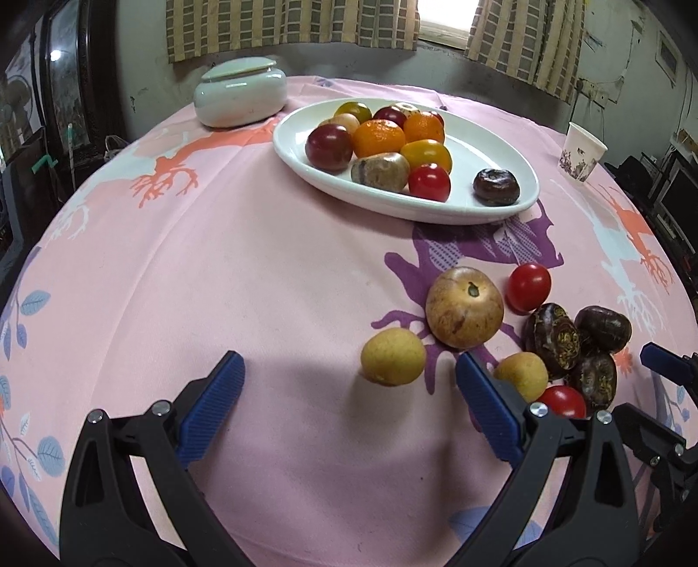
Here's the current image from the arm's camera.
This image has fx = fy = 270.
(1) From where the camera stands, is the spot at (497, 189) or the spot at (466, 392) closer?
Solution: The spot at (466, 392)
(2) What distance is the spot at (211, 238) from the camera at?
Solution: Around 16.2 centimetres
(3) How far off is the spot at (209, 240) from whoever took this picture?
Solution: Around 16.0 centimetres
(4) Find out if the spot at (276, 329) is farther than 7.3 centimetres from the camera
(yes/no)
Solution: Yes
